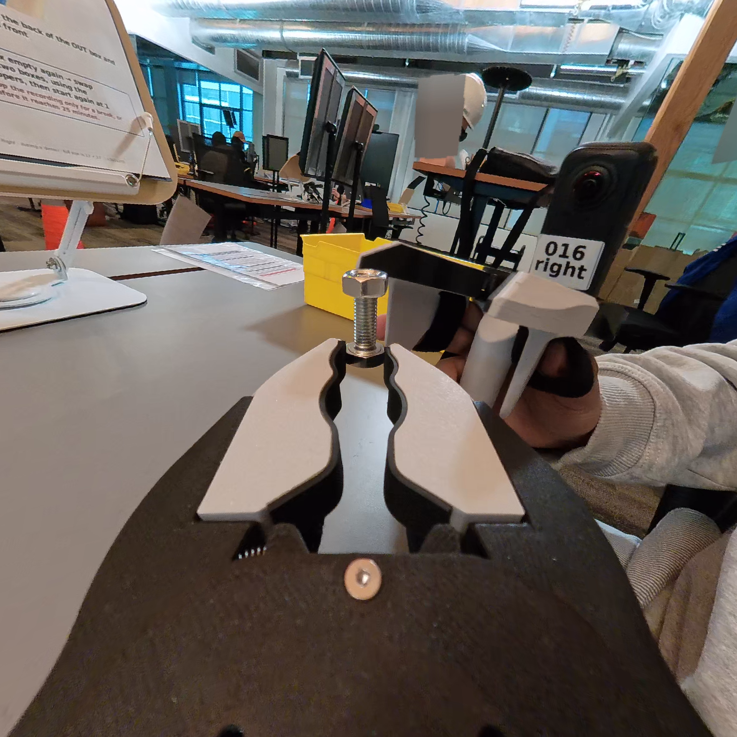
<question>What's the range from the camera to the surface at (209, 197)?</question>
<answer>About 2.36 m.</answer>
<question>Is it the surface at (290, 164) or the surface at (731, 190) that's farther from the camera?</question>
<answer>The surface at (731, 190).</answer>
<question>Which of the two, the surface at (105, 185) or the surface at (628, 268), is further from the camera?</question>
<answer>The surface at (628, 268).</answer>
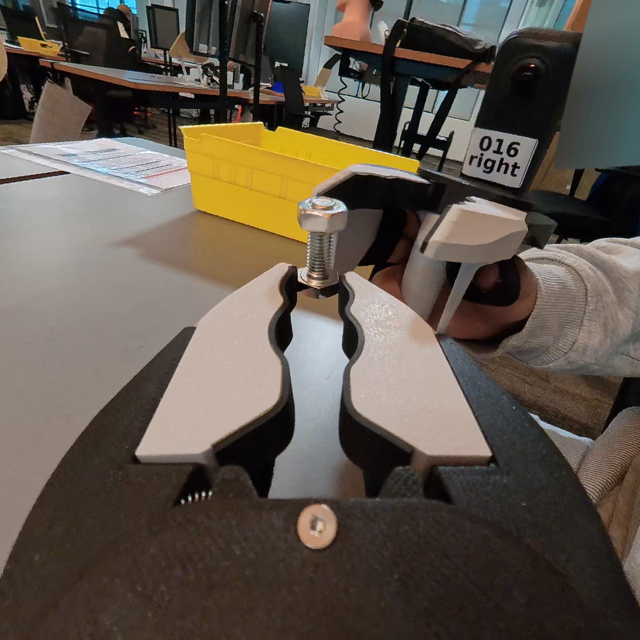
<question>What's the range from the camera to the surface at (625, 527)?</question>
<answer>About 0.22 m.</answer>
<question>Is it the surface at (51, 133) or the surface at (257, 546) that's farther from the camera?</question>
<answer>The surface at (51, 133).</answer>
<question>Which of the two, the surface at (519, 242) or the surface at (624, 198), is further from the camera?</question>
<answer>The surface at (624, 198).</answer>
